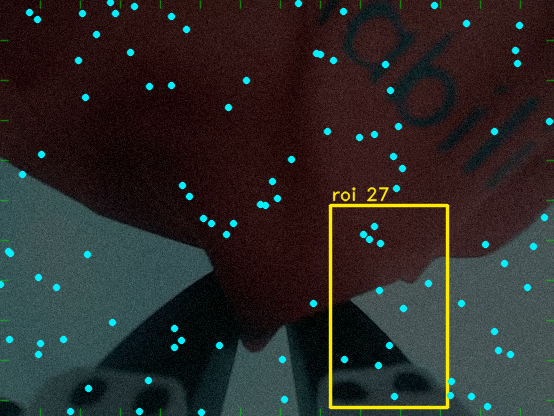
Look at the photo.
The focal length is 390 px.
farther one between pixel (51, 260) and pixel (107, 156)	pixel (51, 260)
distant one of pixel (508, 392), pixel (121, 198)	pixel (508, 392)
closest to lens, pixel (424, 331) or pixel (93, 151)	pixel (93, 151)
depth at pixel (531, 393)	16.5 centimetres
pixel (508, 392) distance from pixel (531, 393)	1.0 centimetres
